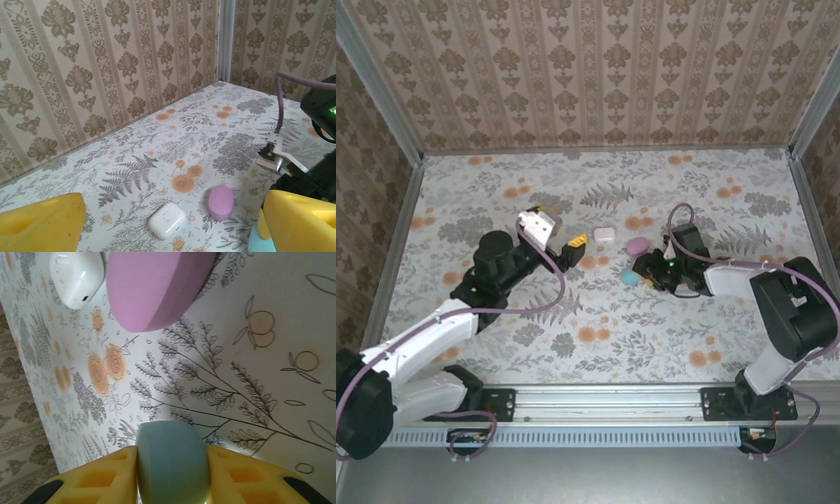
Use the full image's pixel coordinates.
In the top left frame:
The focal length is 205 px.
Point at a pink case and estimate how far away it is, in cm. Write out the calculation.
Location: (221, 202)
Opposite edges: (220, 185), (220, 221)
Size in the image = 221 - 185 = 36 px
Physical size ≈ 6.0 cm
Depth = focal length * physical size / size in the image = 205 * 6.0 / 36 = 34.2 cm
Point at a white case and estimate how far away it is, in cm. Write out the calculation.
Location: (166, 220)
Opposite edges: (153, 233), (179, 207)
Size in the image = sqrt((179 - 153)^2 + (233 - 207)^2) = 37 px
Physical size ≈ 5.6 cm
Depth = focal length * physical size / size in the image = 205 * 5.6 / 37 = 31.0 cm
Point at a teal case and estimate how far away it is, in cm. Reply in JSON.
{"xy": [256, 240], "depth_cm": 27.5}
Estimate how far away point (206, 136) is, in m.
0.531
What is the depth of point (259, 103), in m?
0.650
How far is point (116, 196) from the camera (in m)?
0.396
